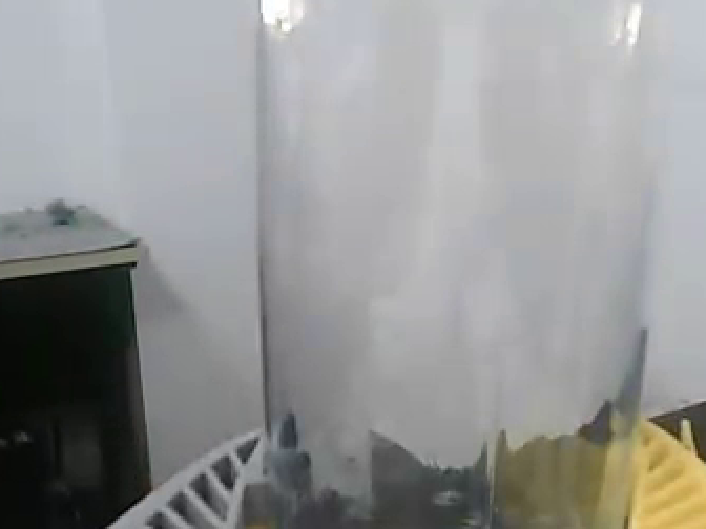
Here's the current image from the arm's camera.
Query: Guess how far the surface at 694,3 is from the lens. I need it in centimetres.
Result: 75.8 cm
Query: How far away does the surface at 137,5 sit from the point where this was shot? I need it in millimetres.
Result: 1459 mm
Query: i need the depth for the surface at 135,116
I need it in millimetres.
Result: 1521 mm
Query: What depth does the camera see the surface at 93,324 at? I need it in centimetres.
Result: 143.1 cm
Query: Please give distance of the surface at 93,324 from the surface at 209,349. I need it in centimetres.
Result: 18.5 cm
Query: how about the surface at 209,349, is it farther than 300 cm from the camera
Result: no
